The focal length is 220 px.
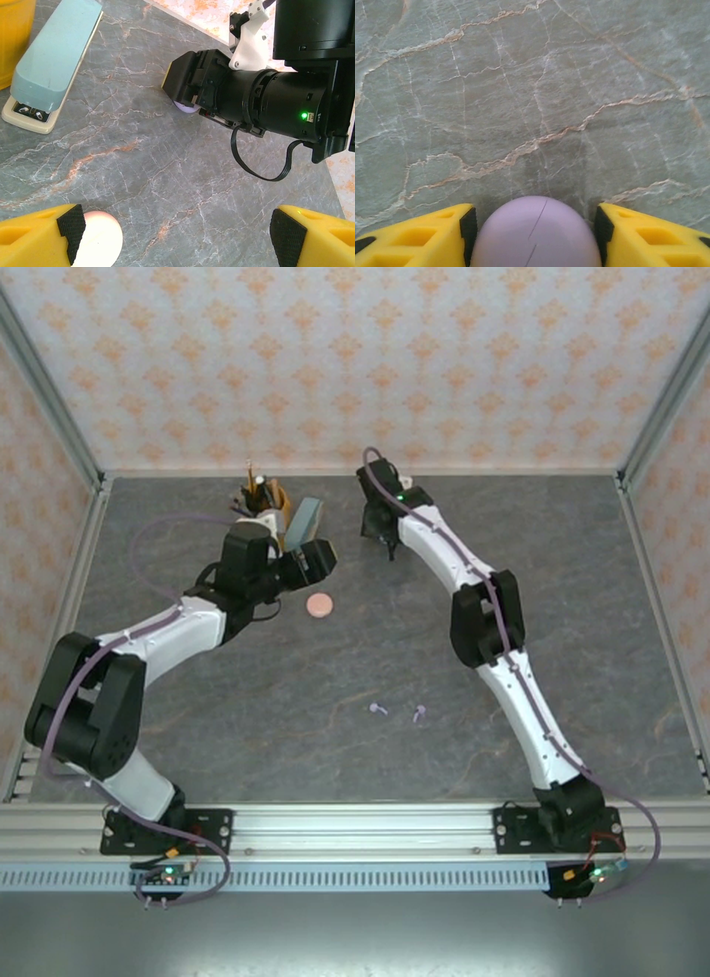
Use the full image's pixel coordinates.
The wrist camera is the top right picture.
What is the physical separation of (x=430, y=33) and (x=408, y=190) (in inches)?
3.25

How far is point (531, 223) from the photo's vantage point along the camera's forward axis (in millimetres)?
83

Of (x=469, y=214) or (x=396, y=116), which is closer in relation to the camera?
(x=469, y=214)

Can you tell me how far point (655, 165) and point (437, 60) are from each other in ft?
0.388

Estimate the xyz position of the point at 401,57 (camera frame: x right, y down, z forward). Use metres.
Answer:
(-0.071, -0.040, 0.115)

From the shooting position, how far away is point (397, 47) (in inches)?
4.57

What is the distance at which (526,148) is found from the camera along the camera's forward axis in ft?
0.335

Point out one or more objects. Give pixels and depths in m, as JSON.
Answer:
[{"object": "lilac charging case", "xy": [535, 242], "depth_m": 0.082}]

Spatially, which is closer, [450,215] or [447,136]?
[450,215]

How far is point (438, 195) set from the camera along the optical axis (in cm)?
10.2

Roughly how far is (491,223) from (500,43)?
0.279 ft

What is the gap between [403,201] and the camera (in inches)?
4.07

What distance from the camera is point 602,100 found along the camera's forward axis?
10.2 centimetres

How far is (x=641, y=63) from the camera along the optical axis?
104mm

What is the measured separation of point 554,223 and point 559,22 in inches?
3.73

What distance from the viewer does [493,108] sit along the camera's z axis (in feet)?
0.349

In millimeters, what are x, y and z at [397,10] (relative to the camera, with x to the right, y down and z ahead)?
(-76, -67, 120)
